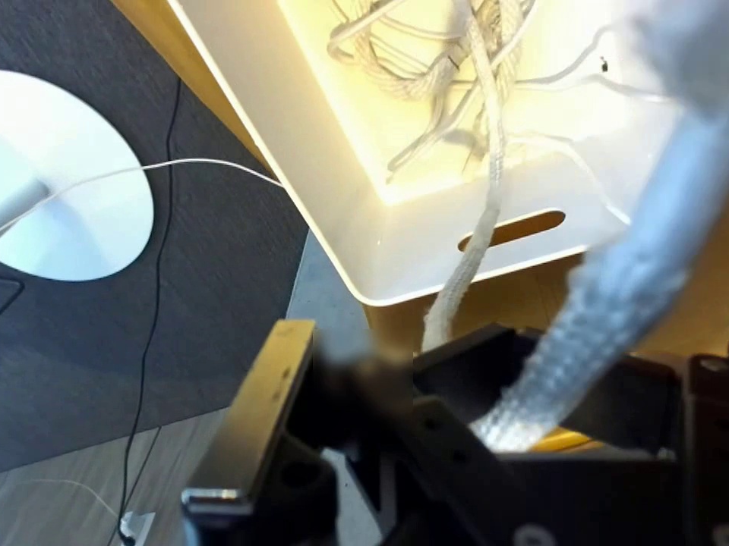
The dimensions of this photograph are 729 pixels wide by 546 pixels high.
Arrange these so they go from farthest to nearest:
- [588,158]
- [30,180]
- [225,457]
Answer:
[30,180], [588,158], [225,457]

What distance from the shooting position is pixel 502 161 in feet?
1.814

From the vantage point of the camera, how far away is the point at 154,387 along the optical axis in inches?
72.97

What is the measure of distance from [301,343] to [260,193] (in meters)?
1.334

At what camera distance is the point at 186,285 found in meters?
1.610

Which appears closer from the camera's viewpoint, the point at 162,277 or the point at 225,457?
the point at 225,457

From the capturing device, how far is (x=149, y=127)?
4.481ft

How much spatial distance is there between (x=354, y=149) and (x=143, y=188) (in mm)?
1036

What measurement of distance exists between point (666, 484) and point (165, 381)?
1899 millimetres

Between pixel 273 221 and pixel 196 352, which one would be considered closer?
pixel 273 221

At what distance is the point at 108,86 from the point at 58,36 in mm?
133

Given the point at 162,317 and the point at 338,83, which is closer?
the point at 338,83

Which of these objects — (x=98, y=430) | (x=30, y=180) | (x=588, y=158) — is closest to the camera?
(x=588, y=158)

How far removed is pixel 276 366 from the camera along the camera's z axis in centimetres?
12.2

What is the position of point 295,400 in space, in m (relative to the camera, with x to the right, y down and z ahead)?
(-0.014, 0.025, 0.112)

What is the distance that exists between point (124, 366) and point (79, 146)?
2.394 feet

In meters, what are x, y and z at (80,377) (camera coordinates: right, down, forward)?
(-0.905, 0.334, 1.853)

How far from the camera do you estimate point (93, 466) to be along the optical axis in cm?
195.8

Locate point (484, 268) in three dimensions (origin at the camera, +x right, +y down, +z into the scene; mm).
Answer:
(104, -4, 478)

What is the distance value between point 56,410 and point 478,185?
6.158 ft

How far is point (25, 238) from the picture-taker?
1562 millimetres

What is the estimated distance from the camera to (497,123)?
1.732ft

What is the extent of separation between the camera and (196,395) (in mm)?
1858
